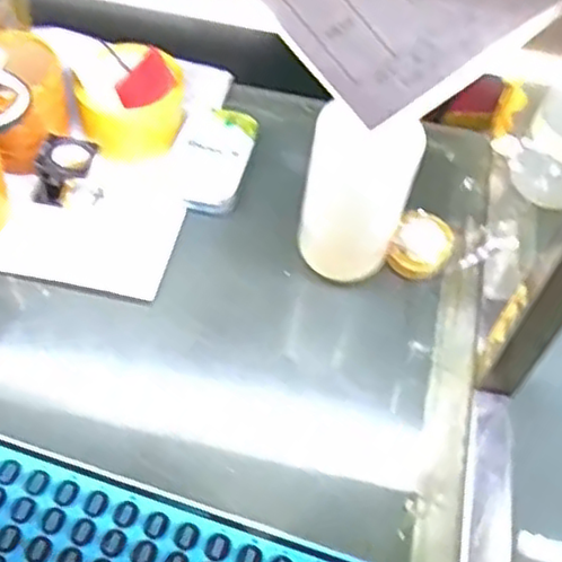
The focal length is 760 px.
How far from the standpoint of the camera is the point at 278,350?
599 millimetres

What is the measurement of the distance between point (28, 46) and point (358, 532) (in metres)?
0.452

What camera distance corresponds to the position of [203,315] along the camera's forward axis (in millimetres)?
600

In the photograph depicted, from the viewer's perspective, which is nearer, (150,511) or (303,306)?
(150,511)

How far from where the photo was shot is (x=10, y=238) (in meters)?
0.631

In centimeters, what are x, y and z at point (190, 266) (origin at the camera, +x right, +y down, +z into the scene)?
(-7.4, -1.1, 61.5)

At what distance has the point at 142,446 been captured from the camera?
0.517 m

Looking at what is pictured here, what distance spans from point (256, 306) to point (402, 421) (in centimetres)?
14.6

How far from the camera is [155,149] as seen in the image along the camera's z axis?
66.2cm

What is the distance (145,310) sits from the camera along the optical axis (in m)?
0.592

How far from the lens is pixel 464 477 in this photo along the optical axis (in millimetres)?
534

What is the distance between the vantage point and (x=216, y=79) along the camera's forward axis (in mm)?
763

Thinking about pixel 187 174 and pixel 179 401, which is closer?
pixel 179 401

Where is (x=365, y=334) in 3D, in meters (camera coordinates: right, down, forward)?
(0.067, 0.043, 0.610)

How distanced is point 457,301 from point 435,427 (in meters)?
0.118

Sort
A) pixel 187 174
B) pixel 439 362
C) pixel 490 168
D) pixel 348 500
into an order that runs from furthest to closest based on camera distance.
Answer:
pixel 490 168, pixel 187 174, pixel 439 362, pixel 348 500

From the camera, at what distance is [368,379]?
587mm

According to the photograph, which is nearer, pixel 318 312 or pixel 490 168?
pixel 318 312

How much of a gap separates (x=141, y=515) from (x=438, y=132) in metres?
0.477

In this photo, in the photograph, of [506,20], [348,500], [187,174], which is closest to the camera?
[506,20]

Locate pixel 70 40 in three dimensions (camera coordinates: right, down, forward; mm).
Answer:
(-201, -230, 720)

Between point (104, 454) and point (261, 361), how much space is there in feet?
0.478

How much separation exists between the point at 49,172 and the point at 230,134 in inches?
6.63
